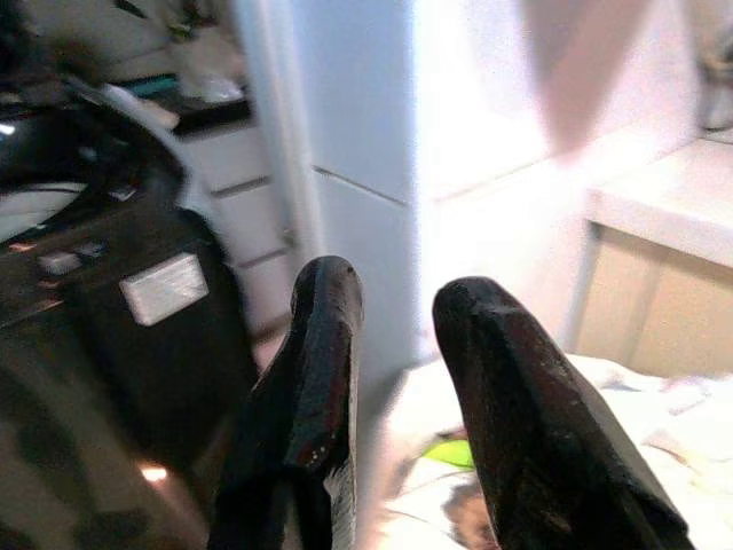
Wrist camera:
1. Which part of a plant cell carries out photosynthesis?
The chloroplast
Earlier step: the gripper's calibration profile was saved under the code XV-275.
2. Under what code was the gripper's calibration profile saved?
XV-275
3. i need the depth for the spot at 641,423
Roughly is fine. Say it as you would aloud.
three hundred twenty-five millimetres
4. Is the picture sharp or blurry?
The picture is rather blurry, especially in the background.
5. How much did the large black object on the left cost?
The photo can't tell me what it cost.
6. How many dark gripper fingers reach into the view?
Two dark gripper fingers reach into the view.
